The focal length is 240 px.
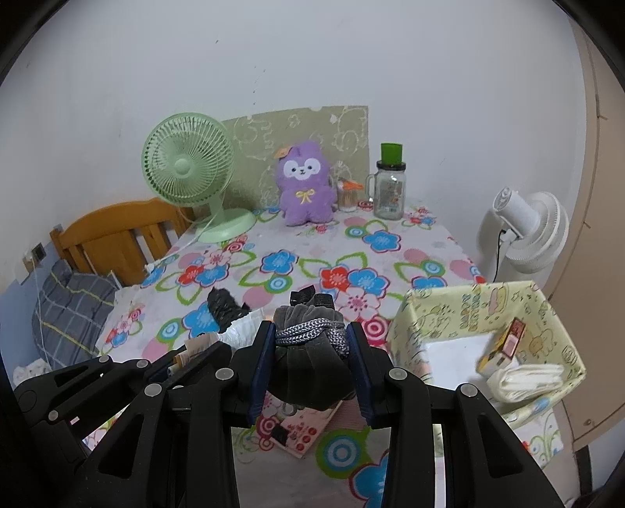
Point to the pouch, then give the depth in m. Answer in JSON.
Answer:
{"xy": [308, 351], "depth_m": 0.103}

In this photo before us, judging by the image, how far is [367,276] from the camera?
0.405 meters

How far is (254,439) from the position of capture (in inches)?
8.07

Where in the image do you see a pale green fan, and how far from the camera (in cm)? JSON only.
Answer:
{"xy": [187, 172], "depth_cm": 41.3}

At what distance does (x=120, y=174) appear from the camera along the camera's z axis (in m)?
0.601

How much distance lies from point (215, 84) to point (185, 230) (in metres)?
0.458

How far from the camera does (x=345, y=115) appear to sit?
543mm

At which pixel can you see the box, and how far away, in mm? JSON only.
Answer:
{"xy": [480, 308], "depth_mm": 229}

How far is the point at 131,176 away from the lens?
24.08 inches

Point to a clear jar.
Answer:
(388, 193)

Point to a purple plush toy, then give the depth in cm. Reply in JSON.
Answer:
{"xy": [307, 183], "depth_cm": 54.5}

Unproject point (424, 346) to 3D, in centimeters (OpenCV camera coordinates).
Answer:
(9.3, 6.5, 17.4)

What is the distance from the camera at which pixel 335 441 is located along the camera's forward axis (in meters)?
0.199

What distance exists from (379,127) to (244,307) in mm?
564

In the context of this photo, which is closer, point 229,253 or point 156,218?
point 229,253

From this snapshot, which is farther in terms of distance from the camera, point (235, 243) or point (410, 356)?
point (235, 243)

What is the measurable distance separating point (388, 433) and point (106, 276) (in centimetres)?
115.9

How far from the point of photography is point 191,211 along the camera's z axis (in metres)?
0.703

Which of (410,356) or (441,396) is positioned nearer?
(441,396)

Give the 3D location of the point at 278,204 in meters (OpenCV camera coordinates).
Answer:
(-0.096, -0.190, 0.702)

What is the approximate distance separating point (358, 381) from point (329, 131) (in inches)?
25.13

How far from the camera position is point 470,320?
240mm
